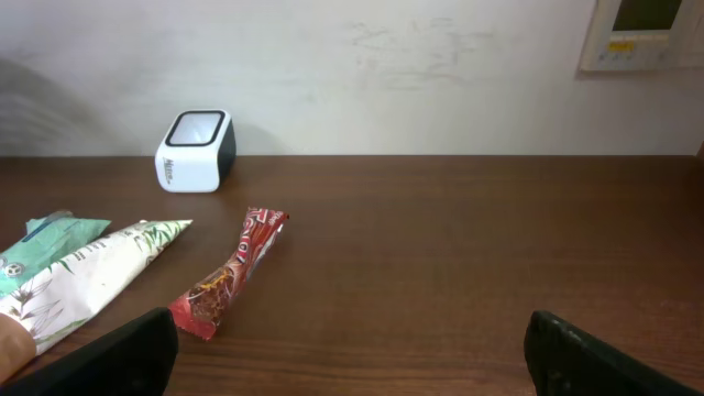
> I need the distance between the fingertips and the snack at [199, 308]. [millimetres]
253
> Are the gripper fingertips closer than 200 millimeters to the teal packet? Answer yes or no.
no
